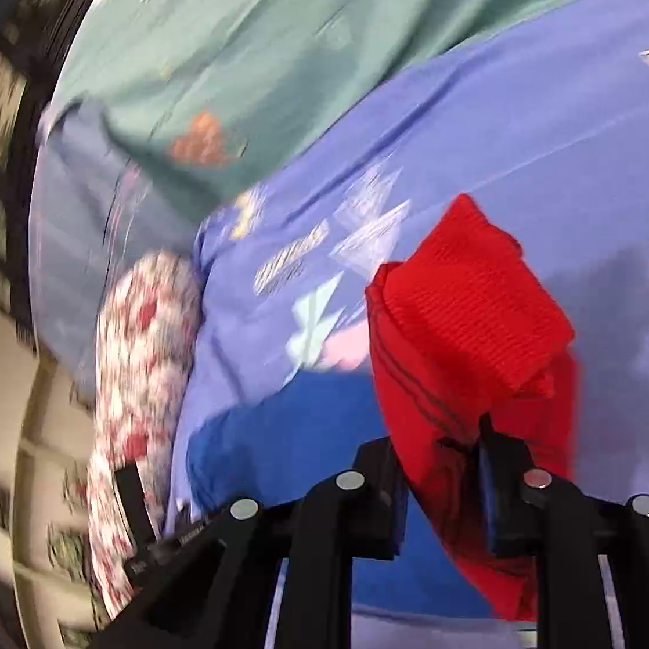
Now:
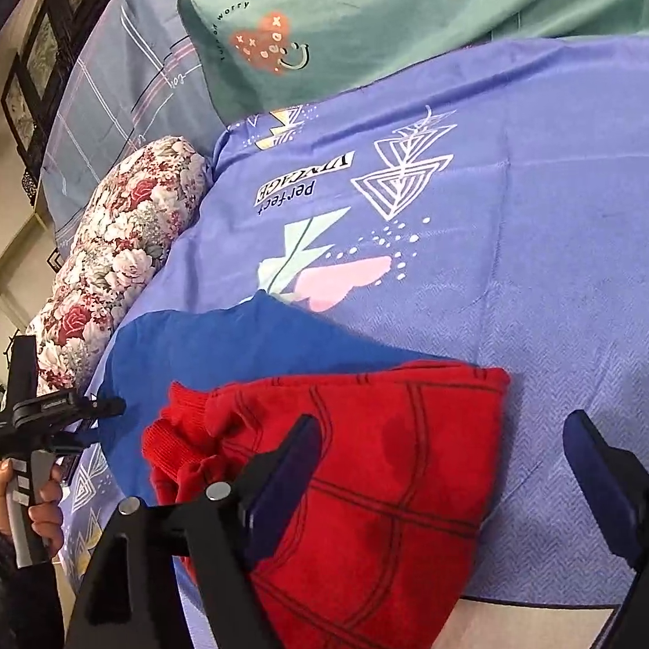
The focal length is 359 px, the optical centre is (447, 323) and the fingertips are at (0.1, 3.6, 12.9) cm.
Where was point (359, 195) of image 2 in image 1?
[346, 259]
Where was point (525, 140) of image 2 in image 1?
[463, 165]
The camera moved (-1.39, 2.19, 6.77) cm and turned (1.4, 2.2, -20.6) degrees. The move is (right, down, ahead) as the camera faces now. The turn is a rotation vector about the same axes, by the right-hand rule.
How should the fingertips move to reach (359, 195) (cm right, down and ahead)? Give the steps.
Same point in image 1: (346, 259)
Lens distortion: too large to triangulate
Depth by eye ≈ 32.7 cm
Right of the camera ≈ -8.5 cm
Down from the camera ≈ -12.5 cm
From the fingertips = (right, down, depth) - fingertips = (-8.5, -12.5, 32.7) - (0.1, 3.6, 12.9) = (-8.6, -16.1, 19.8) cm
Between the fingers? no
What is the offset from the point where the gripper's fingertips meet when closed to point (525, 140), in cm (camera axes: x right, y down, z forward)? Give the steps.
Same point in image 1: (463, 165)
Lens distortion: too large to triangulate
Depth by eye ≈ 27.9 cm
Right of the camera ≈ 6.9 cm
Down from the camera ≈ -16.0 cm
From the fingertips = (right, down, depth) - fingertips = (6.9, -16.0, 27.9) - (0.1, 3.6, 12.9) = (6.8, -19.6, 15.0) cm
Between the fingers? no
